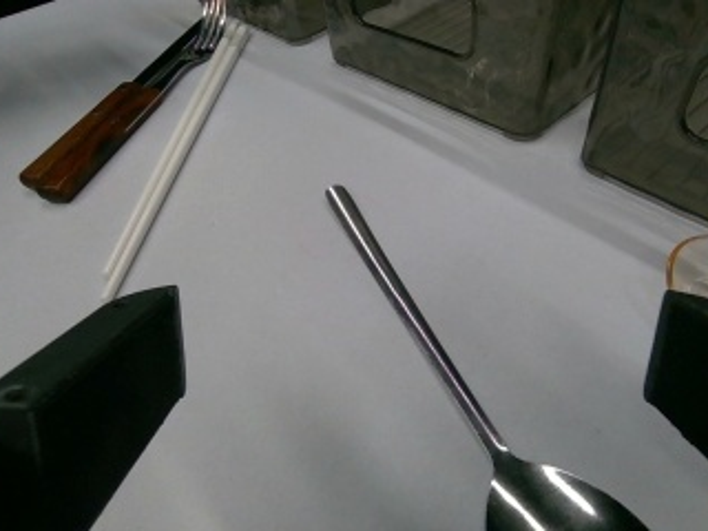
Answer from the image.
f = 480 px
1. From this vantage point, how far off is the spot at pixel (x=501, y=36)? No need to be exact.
20 centimetres
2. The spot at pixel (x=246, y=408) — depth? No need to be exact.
16 centimetres
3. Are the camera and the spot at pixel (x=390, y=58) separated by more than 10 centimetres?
yep
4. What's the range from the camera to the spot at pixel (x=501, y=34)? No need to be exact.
20 centimetres
